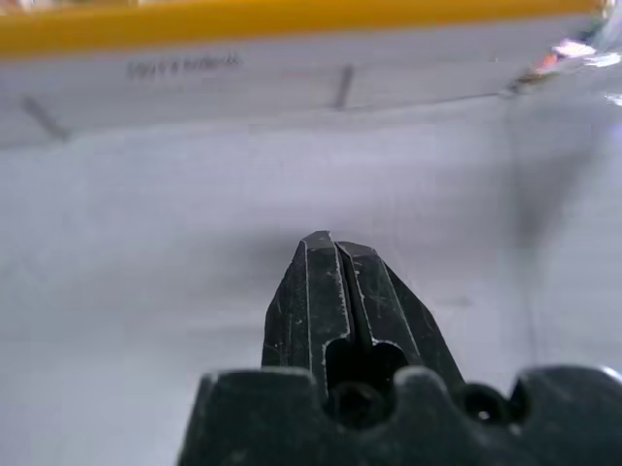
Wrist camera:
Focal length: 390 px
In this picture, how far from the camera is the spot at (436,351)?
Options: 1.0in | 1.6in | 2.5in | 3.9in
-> 2.5in
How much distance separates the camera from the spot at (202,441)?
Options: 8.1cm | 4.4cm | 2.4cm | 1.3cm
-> 4.4cm
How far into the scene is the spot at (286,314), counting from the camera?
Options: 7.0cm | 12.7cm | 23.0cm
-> 7.0cm
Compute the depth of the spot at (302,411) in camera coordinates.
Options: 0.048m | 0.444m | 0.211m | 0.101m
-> 0.048m
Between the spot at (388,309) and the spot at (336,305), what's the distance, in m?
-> 0.009m
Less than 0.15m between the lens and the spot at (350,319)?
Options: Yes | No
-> Yes
